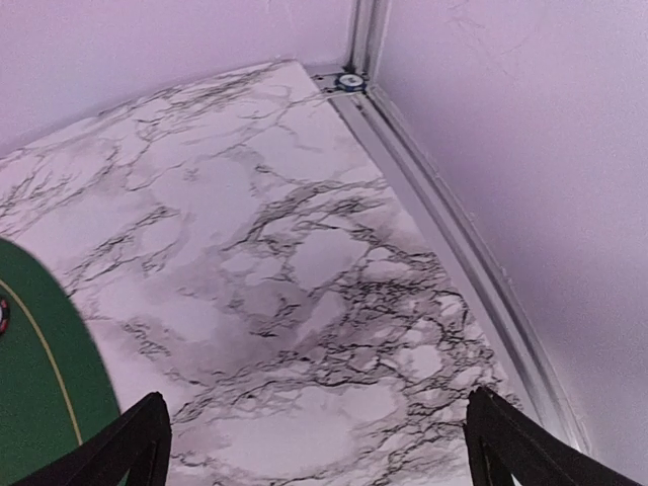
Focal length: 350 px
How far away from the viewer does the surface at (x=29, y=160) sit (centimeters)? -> 28.7 centimeters
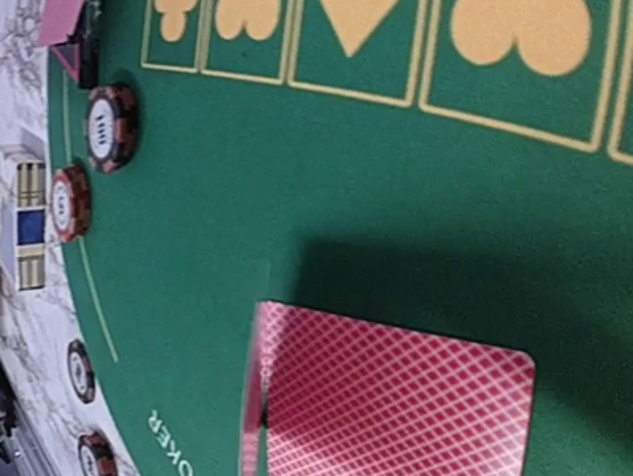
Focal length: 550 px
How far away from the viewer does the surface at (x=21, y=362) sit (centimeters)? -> 42.4 centimeters
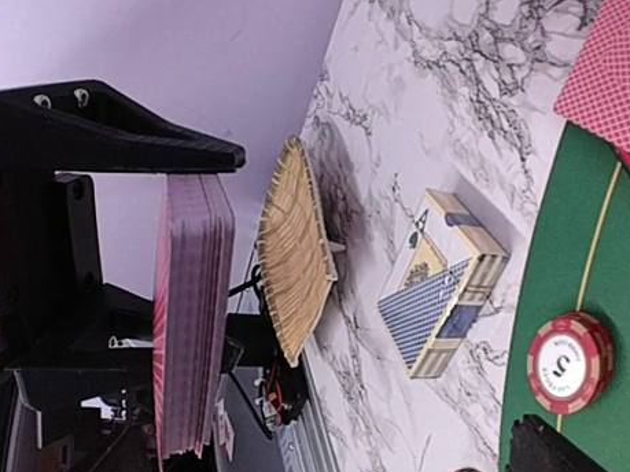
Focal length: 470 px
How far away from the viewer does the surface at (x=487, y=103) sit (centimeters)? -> 24.7 centimeters
